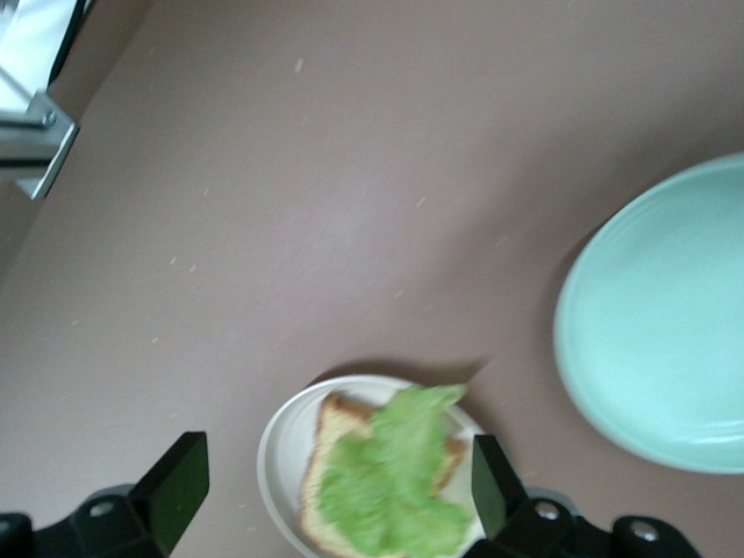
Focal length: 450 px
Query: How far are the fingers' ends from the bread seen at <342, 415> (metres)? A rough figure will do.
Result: 0.19 metres
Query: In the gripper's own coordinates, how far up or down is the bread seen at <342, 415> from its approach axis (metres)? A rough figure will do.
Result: down 0.06 metres
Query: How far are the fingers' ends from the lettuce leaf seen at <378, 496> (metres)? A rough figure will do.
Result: 0.19 metres
